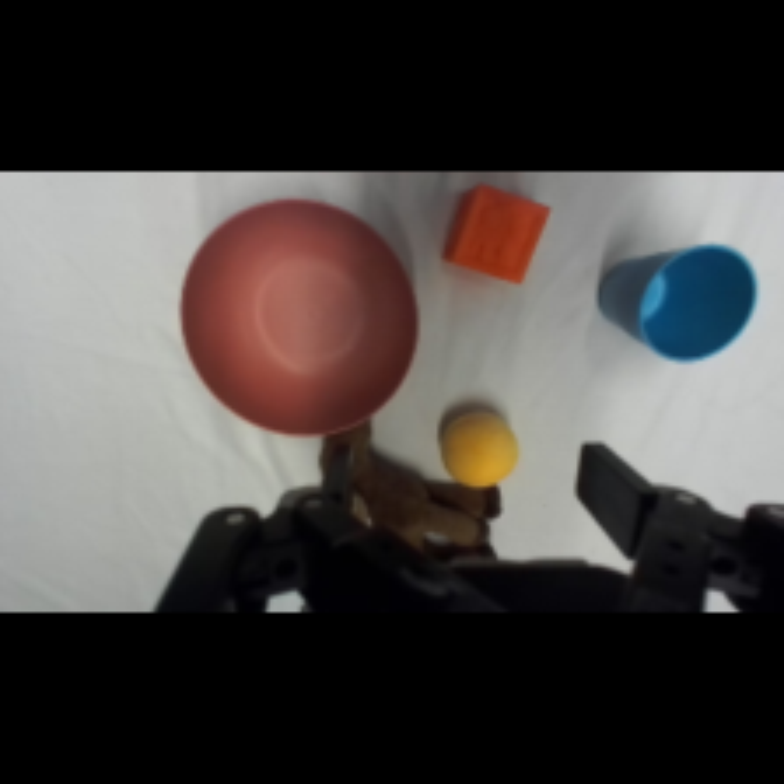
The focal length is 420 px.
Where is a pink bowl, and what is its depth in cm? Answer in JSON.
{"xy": [299, 316], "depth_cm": 37.2}
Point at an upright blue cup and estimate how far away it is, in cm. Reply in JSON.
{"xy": [680, 302], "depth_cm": 34.5}
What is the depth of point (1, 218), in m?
0.347
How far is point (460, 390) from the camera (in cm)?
39.5
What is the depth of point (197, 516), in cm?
43.5
